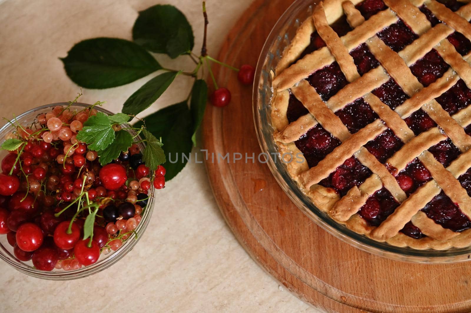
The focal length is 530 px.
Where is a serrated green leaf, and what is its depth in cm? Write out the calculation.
Location: (108, 63)
Endpoints: (63, 64), (157, 62)
Size in pixels = sqrt((157 - 63)^2 + (64 - 62)^2) = 94 px
True size: about 8.6 cm
Depth = focal length * true size / size in pixels = 530 * 8.6 / 94 = 48.5 cm
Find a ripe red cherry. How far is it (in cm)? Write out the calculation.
Location: (29, 237)
Endpoints: (28, 250), (29, 222)
Size in pixels = sqrt((29 - 28)^2 + (250 - 222)^2) = 28 px
True size: about 2.0 cm
Depth = focal length * true size / size in pixels = 530 * 2.0 / 28 = 37.9 cm
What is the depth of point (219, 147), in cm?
47.4
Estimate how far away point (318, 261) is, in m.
0.453
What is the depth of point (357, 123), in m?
0.434
